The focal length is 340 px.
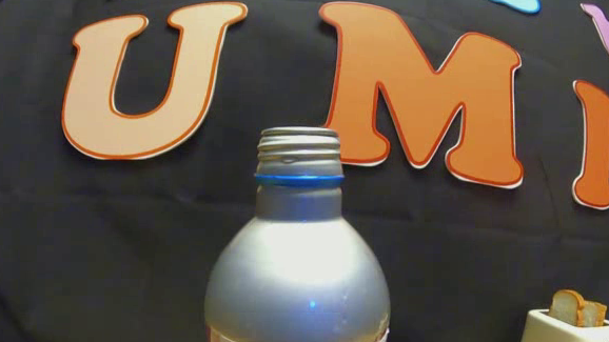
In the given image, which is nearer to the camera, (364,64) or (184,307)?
(184,307)

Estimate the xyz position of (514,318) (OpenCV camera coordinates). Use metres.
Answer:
(0.389, 0.274, 0.466)

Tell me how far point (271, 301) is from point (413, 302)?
458 mm

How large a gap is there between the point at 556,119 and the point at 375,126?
0.381 meters

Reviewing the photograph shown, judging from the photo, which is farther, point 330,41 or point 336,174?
point 330,41

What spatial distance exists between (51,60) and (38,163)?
214 mm

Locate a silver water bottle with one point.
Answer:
(297, 310)

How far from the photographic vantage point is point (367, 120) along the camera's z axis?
0.475 metres

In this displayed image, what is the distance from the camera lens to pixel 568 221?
0.469 meters

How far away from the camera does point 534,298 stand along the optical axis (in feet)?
1.520

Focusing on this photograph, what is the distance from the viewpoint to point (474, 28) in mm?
546

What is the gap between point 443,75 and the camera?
50.5 centimetres

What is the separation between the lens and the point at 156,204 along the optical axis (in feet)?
1.395

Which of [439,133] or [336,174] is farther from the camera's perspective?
[439,133]

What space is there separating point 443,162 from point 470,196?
0.251 feet

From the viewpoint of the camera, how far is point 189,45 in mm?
463

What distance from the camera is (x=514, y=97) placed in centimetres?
52.1

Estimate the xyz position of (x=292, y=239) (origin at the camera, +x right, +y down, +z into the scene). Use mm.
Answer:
(-3, 21, 91)
